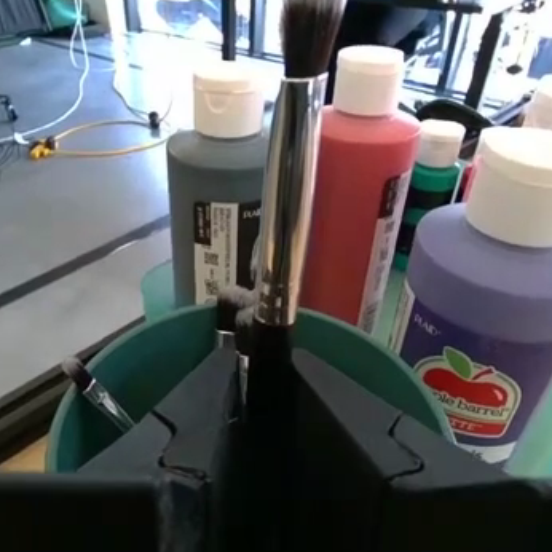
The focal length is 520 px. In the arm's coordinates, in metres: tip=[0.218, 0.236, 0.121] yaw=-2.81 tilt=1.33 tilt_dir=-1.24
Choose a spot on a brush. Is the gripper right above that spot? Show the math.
Brush: pixel (93, 390)
Where the gripper would land: (256, 371)
Error right in the picture: about -0.038 m
Error up in the picture: about 0.007 m (as if seen from straight overhead; perspective puts the point's pixel below the landing spot)
Picture right, in the arm's axes = (cos(yaw), sin(yaw)) = (cos(-2.81), sin(-2.81)) = (-0.946, -0.326)
Picture up, in the arm's axes = (-sin(yaw), cos(yaw)) = (0.326, -0.946)
Move = error right * picture right + error up * picture up = -0.038 * (-0.946, -0.326) + 0.007 * (0.326, -0.946) = (0.038, 0.006) m
Goal = tip + move = (0.218, 0.236) + (0.038, 0.006) = (0.256, 0.242) m
Length of the move = sqrt(0.038^2 + 0.006^2) = 0.038 m
Lined up (within 0.02 m)? 0.038 >= 0.02, so no
